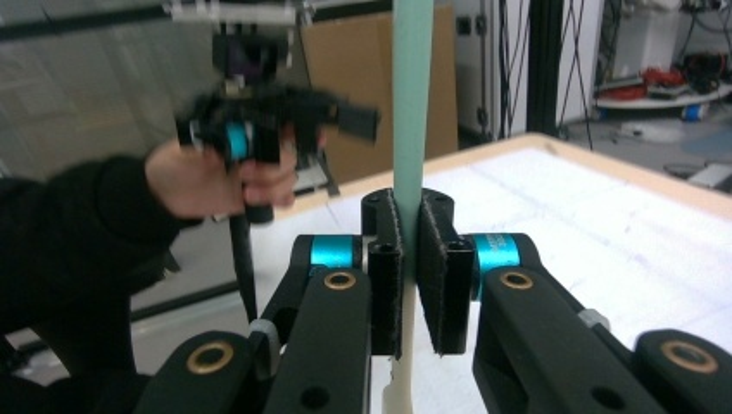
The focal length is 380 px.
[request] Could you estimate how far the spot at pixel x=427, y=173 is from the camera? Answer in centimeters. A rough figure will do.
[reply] 66cm.
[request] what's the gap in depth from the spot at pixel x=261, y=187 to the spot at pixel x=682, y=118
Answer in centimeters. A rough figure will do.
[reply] 205cm.
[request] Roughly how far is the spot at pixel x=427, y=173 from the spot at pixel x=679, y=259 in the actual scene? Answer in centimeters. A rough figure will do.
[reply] 37cm.
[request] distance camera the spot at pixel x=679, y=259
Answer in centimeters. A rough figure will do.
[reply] 36cm.
